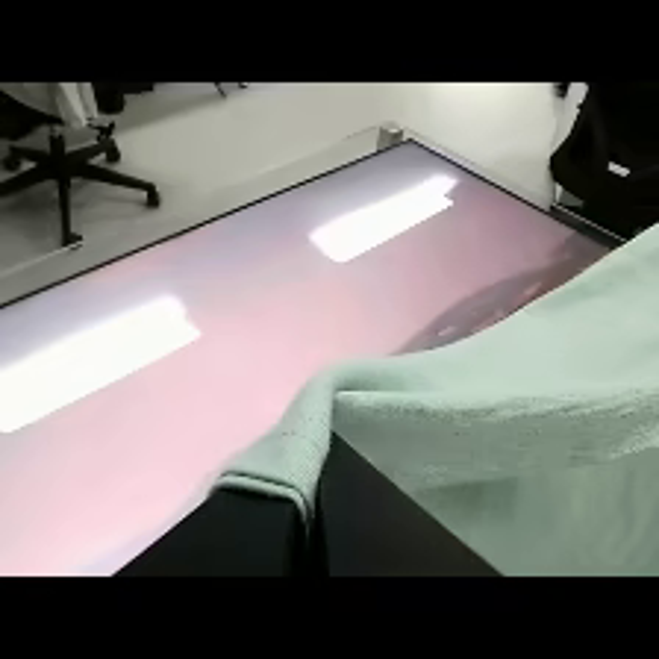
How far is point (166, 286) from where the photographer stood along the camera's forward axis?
1072mm

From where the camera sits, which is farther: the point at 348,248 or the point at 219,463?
the point at 348,248

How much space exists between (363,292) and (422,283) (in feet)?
0.327

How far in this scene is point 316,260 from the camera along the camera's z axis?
1141 mm

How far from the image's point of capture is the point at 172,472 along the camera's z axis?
83.7cm

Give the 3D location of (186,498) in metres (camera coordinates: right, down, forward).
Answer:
(-0.139, 0.183, 0.814)

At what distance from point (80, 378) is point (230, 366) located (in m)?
0.198

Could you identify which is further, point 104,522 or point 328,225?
point 328,225

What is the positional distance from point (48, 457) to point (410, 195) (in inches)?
30.93

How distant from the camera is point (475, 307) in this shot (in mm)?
1090

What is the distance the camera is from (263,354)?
3.227ft

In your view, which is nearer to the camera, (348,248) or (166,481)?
(166,481)

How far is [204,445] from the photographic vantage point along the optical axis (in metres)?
0.866

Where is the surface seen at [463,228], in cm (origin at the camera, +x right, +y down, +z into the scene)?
(27.2, -19.6, 123.3)

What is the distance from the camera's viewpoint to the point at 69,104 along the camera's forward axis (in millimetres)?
1611

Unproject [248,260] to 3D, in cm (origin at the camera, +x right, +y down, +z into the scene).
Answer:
(-9.3, -12.7, 112.9)

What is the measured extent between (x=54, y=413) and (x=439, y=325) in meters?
0.553

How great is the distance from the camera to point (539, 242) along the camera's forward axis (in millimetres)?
1218

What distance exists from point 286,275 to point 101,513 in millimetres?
477

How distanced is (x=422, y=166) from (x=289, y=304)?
0.491m

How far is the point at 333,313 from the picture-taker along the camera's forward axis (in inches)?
41.50
